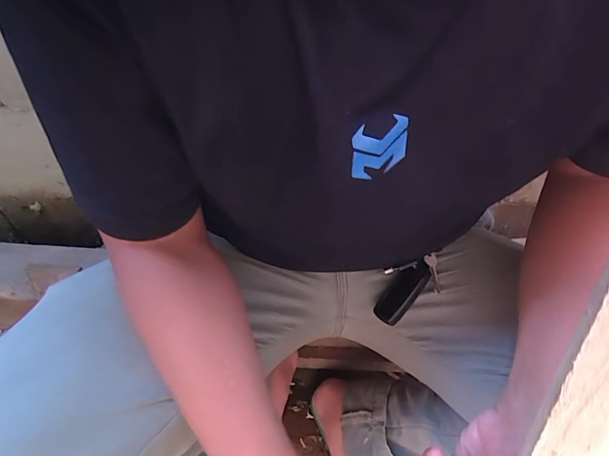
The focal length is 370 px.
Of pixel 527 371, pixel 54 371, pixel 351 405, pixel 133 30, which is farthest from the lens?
pixel 351 405

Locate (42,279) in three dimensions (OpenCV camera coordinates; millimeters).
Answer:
(-384, 75, 523)

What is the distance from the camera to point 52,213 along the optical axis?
2.491ft

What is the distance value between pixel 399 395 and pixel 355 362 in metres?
0.173

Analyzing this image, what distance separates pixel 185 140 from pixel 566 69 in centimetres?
20.9

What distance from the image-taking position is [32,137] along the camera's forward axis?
2.019 feet

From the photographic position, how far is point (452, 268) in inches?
15.55

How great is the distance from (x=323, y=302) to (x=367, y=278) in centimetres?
5.5

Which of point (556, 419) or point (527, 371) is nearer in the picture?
point (556, 419)

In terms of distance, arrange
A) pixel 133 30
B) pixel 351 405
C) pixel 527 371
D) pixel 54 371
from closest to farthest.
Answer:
pixel 133 30 → pixel 54 371 → pixel 527 371 → pixel 351 405

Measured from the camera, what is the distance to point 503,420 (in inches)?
10.96

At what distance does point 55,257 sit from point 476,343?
2.178 feet

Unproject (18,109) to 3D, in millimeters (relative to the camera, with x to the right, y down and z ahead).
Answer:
(-458, -191, 570)

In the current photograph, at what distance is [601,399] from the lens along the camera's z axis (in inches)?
6.44

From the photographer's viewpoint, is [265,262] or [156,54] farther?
[265,262]

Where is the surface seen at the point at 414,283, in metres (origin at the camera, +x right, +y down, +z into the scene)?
(0.113, 0.057, 0.382)

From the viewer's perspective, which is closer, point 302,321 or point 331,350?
point 302,321

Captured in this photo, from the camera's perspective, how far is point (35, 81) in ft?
0.722

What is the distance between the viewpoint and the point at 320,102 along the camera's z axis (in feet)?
0.614

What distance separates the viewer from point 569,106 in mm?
215

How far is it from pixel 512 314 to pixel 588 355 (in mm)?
208

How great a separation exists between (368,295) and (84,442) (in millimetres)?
282

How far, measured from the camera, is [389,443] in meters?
0.460
